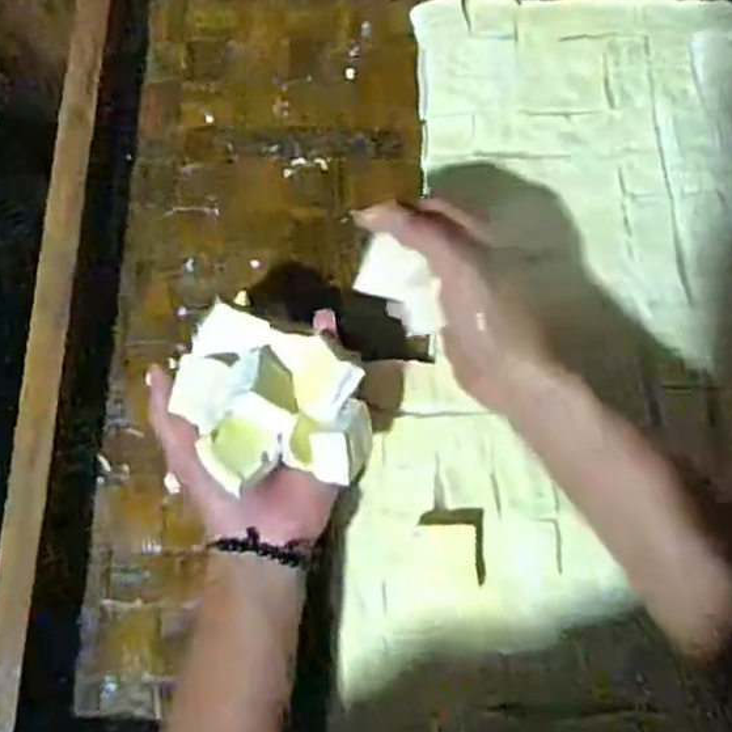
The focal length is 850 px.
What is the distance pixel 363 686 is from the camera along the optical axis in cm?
53.3

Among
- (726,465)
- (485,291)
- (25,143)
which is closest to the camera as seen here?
(485,291)

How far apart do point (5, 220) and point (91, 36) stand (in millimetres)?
146

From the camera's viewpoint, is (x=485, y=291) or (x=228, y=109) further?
(x=228, y=109)

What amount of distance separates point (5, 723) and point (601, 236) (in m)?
0.463

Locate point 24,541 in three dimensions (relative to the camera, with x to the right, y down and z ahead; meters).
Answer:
(-0.196, 0.098, 0.498)

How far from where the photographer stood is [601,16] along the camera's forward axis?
63.0 centimetres

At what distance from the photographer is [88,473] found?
0.538 metres

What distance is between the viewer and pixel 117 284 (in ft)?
1.852

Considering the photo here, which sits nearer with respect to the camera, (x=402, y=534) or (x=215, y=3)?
(x=402, y=534)

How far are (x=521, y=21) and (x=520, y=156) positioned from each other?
0.377ft

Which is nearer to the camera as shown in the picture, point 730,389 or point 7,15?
point 7,15

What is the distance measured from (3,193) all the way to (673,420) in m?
0.446

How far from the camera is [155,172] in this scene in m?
0.582

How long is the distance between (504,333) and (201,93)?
30.4cm

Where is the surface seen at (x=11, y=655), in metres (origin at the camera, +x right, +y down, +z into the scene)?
(-0.194, 0.154, 0.485)

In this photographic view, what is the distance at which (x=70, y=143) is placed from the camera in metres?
0.527

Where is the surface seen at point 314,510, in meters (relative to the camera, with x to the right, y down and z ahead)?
(-0.029, 0.076, 0.487)

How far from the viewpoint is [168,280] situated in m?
0.572

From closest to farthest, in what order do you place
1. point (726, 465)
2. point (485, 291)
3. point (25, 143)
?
1. point (485, 291)
2. point (25, 143)
3. point (726, 465)

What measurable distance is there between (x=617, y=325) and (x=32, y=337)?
37.6 cm

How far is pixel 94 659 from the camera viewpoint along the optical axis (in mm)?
527

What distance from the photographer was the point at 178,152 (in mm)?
587
